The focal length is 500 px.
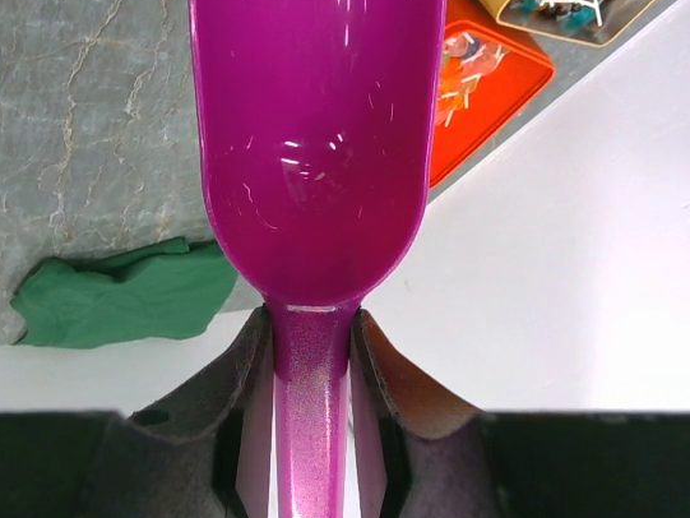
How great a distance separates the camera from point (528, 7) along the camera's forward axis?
0.417 metres

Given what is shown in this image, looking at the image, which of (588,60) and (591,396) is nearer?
(588,60)

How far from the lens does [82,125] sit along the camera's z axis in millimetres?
324

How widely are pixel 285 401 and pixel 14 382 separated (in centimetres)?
56.1

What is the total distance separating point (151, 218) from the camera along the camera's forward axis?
456 mm

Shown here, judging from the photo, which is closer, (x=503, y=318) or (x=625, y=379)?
(x=625, y=379)

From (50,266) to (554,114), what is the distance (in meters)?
0.625

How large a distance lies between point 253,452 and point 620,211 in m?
0.662

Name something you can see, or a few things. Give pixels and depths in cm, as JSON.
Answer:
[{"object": "empty purple scoop", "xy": [316, 107], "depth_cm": 11.8}]

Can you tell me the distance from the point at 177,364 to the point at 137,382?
0.221 ft

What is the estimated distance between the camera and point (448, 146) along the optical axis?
0.543 meters

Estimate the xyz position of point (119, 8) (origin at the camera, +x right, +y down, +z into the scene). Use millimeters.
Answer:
(-125, -139, 265)

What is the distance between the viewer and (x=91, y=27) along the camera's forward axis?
0.874ft

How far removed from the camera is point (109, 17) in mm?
267

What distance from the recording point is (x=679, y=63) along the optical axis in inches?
23.17

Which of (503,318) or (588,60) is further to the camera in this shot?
(503,318)

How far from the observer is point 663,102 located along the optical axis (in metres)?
0.601

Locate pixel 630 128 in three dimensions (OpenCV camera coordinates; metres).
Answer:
(0.351, -0.161, 0.623)
